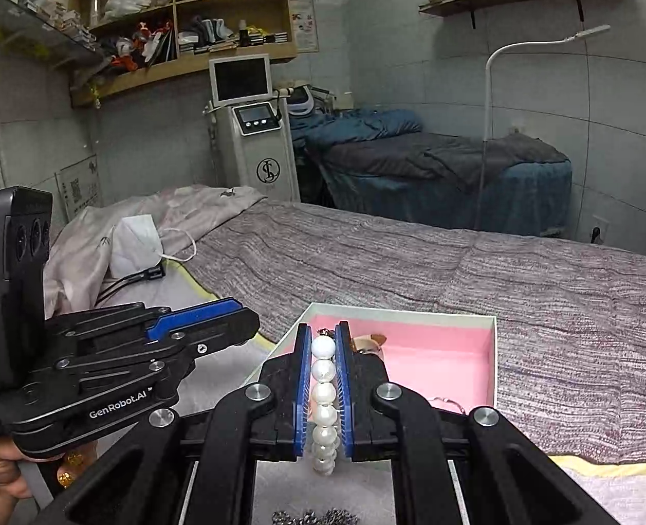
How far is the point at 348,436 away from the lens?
0.07 m

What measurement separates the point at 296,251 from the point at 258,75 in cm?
147.5

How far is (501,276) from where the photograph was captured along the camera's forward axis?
1.291 feet

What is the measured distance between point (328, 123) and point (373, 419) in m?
1.88

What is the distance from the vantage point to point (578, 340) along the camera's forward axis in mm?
249

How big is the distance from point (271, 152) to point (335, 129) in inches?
16.85

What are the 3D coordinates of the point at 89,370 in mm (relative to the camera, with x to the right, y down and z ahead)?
(-98, 47, 100)

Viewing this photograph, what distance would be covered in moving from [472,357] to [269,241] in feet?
1.43

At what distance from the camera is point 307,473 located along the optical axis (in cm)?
20.7

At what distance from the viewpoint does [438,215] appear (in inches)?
40.77

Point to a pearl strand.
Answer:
[324,400]

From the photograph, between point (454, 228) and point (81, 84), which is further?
point (81, 84)

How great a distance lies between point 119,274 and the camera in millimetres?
490

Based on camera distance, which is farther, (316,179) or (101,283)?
(316,179)

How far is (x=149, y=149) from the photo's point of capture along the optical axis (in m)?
1.72

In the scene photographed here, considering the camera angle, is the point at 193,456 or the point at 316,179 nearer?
the point at 193,456

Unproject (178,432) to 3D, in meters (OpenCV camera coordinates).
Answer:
(-0.036, 0.043, 0.065)

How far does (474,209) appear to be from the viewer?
36.16 inches
